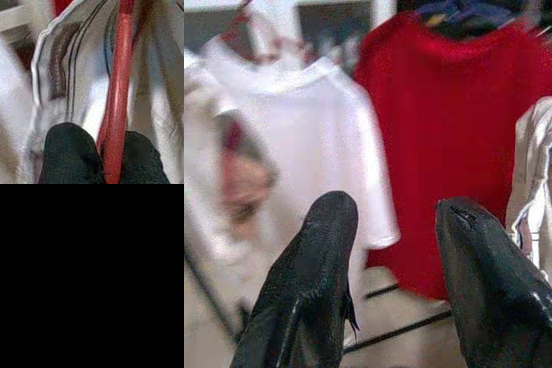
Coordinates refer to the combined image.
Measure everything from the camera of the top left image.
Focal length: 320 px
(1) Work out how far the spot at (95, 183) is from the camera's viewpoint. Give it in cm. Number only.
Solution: 6.5
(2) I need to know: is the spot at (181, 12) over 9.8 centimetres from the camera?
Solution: Yes
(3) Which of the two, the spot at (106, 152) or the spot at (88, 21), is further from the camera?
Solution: spot at (88, 21)
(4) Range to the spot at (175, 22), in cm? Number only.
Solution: 14.8
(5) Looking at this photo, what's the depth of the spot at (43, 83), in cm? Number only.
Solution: 17.8
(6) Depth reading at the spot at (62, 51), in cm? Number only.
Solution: 18.0
